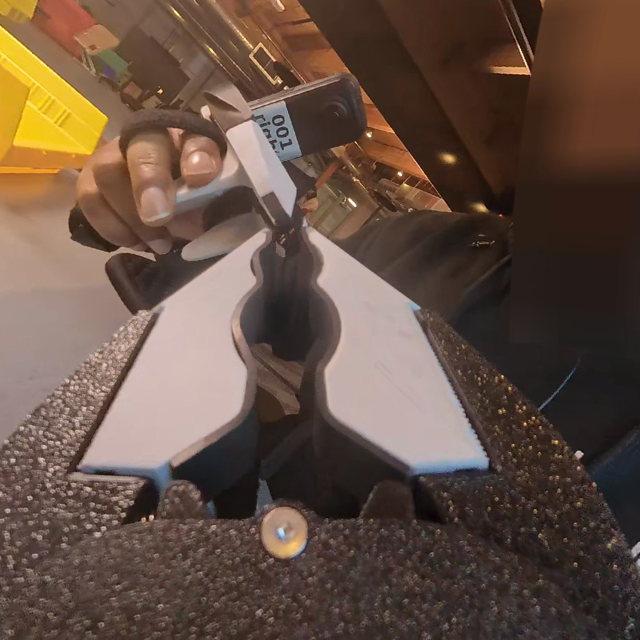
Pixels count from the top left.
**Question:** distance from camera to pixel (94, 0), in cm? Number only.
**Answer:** 392.2

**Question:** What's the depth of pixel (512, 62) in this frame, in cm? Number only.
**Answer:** 353.1

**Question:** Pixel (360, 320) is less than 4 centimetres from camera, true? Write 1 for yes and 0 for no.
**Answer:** 0

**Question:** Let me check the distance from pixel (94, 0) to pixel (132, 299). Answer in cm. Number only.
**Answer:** 545.7

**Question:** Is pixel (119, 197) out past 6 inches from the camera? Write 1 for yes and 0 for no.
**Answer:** 1

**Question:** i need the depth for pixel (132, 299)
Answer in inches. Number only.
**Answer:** 14.8

